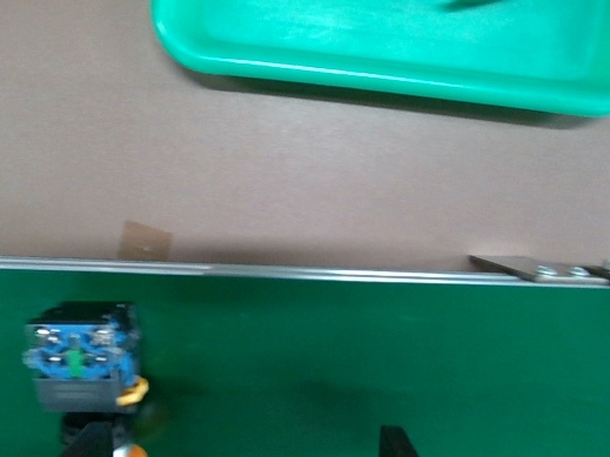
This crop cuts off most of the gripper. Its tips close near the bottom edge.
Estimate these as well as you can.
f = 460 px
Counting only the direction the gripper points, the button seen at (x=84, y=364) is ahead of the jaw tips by 1.7 cm.
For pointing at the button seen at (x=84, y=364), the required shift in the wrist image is up.
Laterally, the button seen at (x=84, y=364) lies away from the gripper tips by 6.6 cm to the left.
